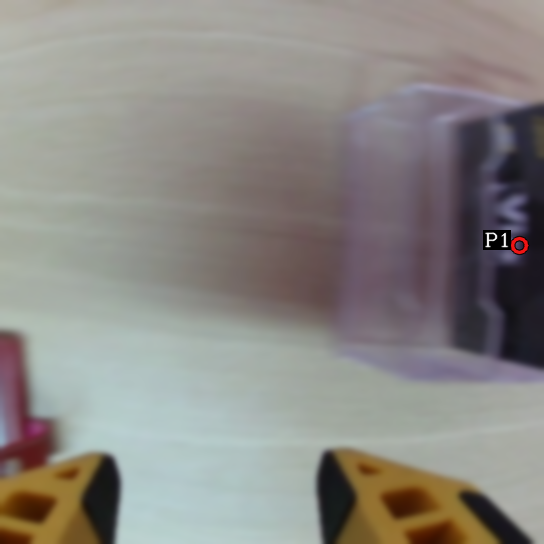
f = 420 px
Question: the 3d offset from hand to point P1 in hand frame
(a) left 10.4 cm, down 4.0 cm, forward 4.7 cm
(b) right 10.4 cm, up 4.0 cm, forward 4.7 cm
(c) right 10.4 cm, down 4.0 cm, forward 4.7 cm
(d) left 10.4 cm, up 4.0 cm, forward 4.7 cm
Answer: b

